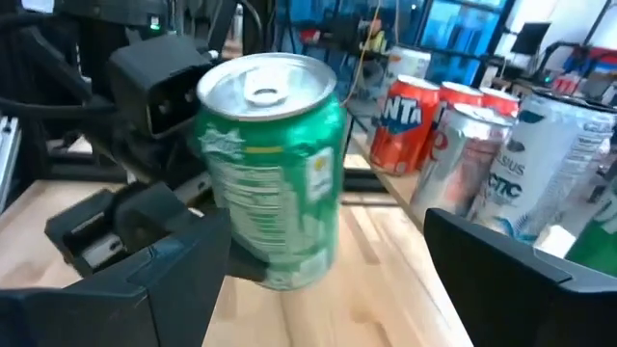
Would a sideways shift to the camera's left take the gripper away from or toward the silver can @ (472,133)?
Away from.
If this photo were rotated a quarter turn clockwise, would the silver can @ (472,133) end up below or above the green can @ (271,120)?
Below.
